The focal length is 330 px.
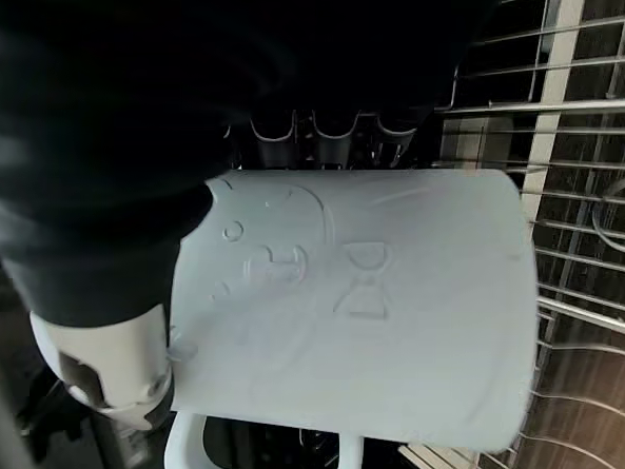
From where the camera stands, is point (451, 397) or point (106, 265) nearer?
point (106, 265)

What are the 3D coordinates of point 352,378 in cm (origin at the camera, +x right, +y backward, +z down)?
(1.1, -9.2, 4.0)

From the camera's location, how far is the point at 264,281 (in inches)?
3.78

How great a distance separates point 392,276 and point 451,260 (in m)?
0.02

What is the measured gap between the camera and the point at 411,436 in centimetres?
9.4

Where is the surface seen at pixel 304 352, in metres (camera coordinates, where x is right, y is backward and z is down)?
(-0.002, -0.093, 0.034)

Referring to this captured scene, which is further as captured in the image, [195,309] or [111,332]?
[195,309]

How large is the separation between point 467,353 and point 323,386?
0.04 metres

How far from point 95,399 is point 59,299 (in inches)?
1.36

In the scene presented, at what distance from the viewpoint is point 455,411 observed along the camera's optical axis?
0.297 feet

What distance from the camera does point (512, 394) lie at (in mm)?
91

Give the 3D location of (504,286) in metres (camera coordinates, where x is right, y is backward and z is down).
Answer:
(0.053, -0.095, 0.014)

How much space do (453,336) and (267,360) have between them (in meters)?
0.05

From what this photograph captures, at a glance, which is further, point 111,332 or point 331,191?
point 331,191

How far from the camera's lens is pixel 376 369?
0.09 metres

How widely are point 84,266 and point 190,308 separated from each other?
4.4 centimetres

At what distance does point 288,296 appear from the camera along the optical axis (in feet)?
0.31

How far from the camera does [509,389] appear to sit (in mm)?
90

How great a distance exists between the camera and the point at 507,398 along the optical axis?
0.09 m

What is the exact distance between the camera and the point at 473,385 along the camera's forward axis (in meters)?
0.09

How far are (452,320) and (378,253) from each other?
27 mm
